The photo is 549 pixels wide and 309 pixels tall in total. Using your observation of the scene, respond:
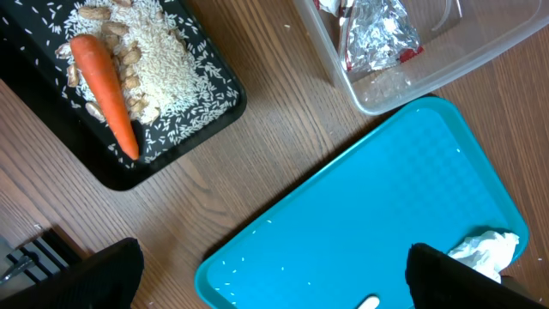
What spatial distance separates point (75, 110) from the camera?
30.6 cm

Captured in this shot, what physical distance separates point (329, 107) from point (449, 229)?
25.5cm

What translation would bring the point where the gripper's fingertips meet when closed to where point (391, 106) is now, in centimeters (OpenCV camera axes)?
(9.9, -7.5, 13.9)

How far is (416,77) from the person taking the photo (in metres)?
0.26

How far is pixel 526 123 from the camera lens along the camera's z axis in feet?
1.17

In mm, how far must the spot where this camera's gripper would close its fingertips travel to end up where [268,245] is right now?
300

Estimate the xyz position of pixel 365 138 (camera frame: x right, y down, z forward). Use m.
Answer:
(0.109, -0.020, 0.337)

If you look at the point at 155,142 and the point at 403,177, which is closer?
the point at 155,142

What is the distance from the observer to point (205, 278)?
1.269ft

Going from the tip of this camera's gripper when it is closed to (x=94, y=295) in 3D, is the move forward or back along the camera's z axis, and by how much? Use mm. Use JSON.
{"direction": "back", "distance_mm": 23}

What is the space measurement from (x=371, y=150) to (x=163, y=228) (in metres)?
0.29

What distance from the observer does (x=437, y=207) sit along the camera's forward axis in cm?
38.3

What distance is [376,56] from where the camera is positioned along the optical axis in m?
0.29

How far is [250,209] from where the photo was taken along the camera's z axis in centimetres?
36.7

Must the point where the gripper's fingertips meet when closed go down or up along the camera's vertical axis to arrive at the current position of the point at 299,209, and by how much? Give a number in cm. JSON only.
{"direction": "down", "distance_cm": 3.7}

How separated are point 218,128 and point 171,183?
3.85 inches

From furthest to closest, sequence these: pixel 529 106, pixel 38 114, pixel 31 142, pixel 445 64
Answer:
pixel 529 106
pixel 31 142
pixel 38 114
pixel 445 64

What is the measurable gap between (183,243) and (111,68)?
0.761 feet

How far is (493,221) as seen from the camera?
396mm

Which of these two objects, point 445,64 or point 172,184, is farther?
point 172,184

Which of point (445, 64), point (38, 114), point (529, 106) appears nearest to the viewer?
point (445, 64)

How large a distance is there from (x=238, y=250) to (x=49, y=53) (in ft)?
1.03

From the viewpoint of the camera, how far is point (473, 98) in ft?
1.12

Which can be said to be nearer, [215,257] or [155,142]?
[155,142]

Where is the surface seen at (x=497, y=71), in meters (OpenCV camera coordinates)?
(0.267, -0.101, 0.332)

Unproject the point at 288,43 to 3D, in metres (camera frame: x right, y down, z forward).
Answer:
(0.015, -0.123, 0.307)

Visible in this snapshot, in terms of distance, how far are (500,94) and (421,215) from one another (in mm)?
181
